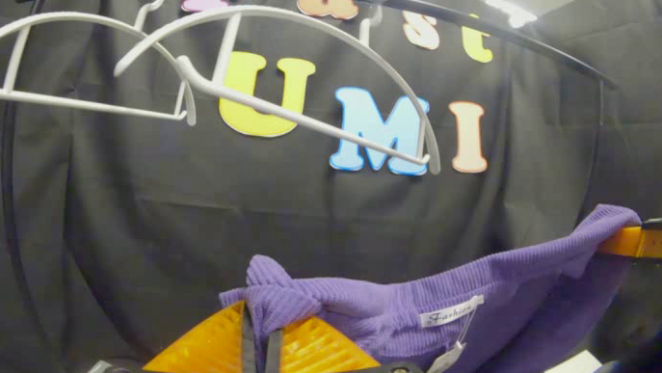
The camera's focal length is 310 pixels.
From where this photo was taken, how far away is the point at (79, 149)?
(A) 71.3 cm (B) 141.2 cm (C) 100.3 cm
A
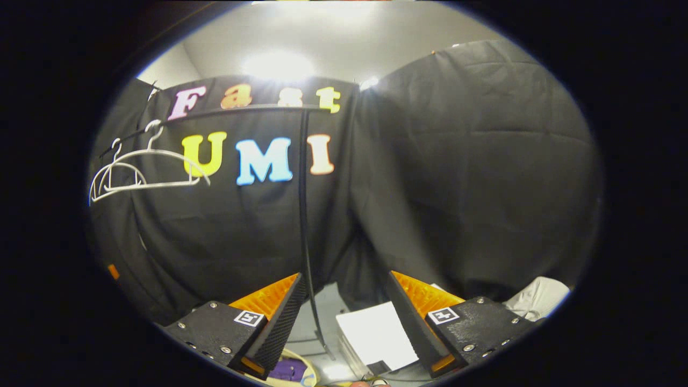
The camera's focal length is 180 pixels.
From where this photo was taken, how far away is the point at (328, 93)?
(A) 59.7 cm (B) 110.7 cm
B
